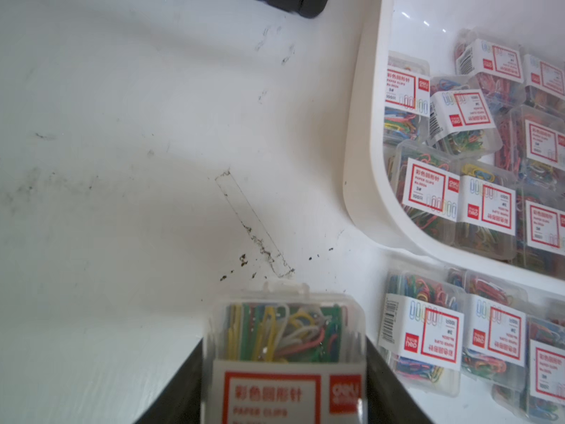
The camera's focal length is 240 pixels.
Point (331, 87) has a depth from the camera of 0.208 m.
Point (121, 112) lies at roughly 0.170 m from the camera.
Going straight from point (408, 95) to point (331, 87) covers 0.063 m.
Between point (237, 354) and point (233, 52), the one lying at greater depth is point (233, 52).
As far as I can tell, point (223, 156) is 0.178 m from the camera.
From point (237, 354) to point (223, 156) it is 0.141 m.
In this image, the depth of point (537, 192) is roughly 0.195 m.
